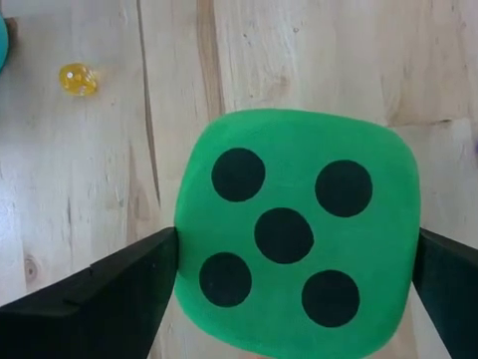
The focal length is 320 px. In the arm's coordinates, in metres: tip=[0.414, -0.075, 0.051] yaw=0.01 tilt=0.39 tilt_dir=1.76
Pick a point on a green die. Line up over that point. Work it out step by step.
Green die: pixel (298, 208)
Going straight down, the gripper lands at: (294, 238)
Error right in the image: about 0.001 m
Error up in the image: about 0.010 m
Image right, in the arm's axes = (cos(yaw), sin(yaw)) = (cos(0.01), sin(0.01)) = (1.000, 0.010)
Image up, in the arm's axes = (-sin(yaw), cos(yaw)) = (-0.010, 1.000)
Move = error right * image right + error up * image up = 0.001 * (1.000, 0.010) + 0.010 * (-0.010, 1.000) = (0.001, 0.010) m
New position = tip + move = (0.414, -0.075) + (0.001, 0.010) = (0.415, -0.065) m
Distance to move = sqrt(0.001^2 + 0.010^2) = 0.010 m
Lined up to begin with (within 0.02 m)? 0.010 < 0.02, so yes
